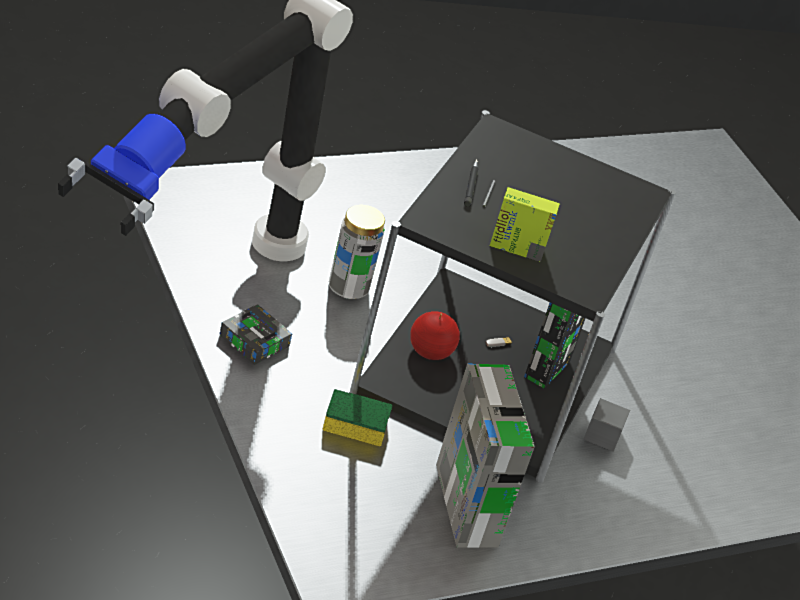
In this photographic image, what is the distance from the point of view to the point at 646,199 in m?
2.562

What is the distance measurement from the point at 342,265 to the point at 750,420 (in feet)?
2.279

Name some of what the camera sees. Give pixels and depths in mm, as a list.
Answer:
- box [255,334]: 2617 mm

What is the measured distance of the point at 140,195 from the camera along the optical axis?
7.712ft

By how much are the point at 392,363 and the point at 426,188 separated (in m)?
0.315

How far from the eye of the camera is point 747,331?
2.913 metres

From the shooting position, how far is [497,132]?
2.617 metres

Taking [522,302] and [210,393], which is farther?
[522,302]

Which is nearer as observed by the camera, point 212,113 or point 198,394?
point 212,113

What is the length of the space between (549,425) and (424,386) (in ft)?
0.651

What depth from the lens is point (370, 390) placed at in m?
2.589

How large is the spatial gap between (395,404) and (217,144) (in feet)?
6.052

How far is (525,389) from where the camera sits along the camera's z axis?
2661 mm

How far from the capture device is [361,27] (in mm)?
4840

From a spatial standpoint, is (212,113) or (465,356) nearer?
(212,113)

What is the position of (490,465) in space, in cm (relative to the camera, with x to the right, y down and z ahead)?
(12.1, 22.1, 230.3)

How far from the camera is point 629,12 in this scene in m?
5.173

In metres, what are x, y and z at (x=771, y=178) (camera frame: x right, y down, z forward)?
(1.010, -0.330, 4.679)
